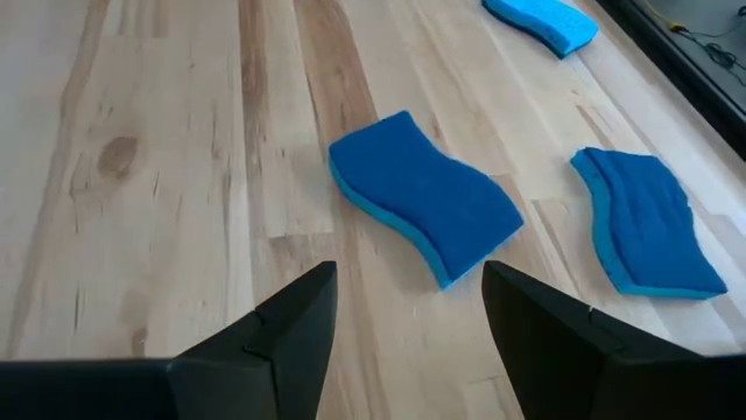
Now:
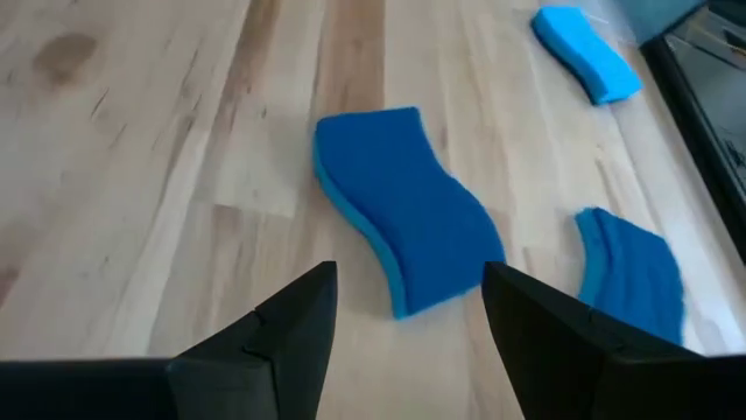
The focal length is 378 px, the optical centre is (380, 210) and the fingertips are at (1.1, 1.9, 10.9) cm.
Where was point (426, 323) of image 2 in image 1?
[467, 284]
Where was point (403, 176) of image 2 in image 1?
[413, 170]
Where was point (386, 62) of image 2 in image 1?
[367, 78]
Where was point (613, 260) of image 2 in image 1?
[614, 188]
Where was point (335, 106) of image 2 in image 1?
[338, 130]
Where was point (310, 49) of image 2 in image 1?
[302, 88]
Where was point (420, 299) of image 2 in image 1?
[457, 267]
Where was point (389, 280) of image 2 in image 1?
[428, 259]
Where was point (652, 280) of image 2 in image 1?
[654, 195]
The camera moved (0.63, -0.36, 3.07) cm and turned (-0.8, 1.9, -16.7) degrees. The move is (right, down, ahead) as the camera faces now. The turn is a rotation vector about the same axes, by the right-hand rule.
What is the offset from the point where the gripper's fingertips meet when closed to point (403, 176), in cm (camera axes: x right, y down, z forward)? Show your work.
Same point in image 1: (413, 170)
Lens distortion: small
With the camera's turn undone = (413, 170) rotated by (0.8, -1.9, 16.7) degrees = (411, 174)
Disparity in x = 411 − 403 = 8 px, too small to triangulate
Estimated depth ≈ 18.9 cm
Right of the camera = (x − centre x) × depth ÷ focal length = (403 − 380) × 18.9 ÷ 378 = 1.1 cm
Down from the camera = (y − centre y) × depth ÷ focal length = (176 − 210) × 18.9 ÷ 378 = -1.7 cm
From the fingertips = (right, down, depth) − fingertips = (1.1, -1.7, 18.9) − (1.1, 1.9, 10.9) = (0.0, -3.6, 8.0) cm
If I closed now, would that point be between the fingertips? no
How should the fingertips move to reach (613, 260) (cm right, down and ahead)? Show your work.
Same point in image 1: (614, 188)
Lens distortion: small
With the camera's turn undone = (614, 188) rotated by (0.8, -1.9, 16.7) degrees = (594, 248)
Disparity in x = 594 − 613 = -19 px
Pixels from centre = 594 − 380 = 214 px
Depth = (focal length × move right − pixels from centre × move ahead) ÷ disparity = (378 × 0.63 − 214 × 3.07) ÷ (-19) = (238.14 − 656.98) ÷ (-19) = -418.84 ÷ (-19) = 22.0 cm
Right of the camera ≈ 13.7 cm
Down from the camera ≈ 3.0 cm
From the fingertips = (right, down, depth) − fingertips = (13.7, 3.0, 22.0) − (1.1, 1.9, 10.9) = (12.6, 1.1, 11.1) cm
If I closed now, would that point be between the fingertips? no
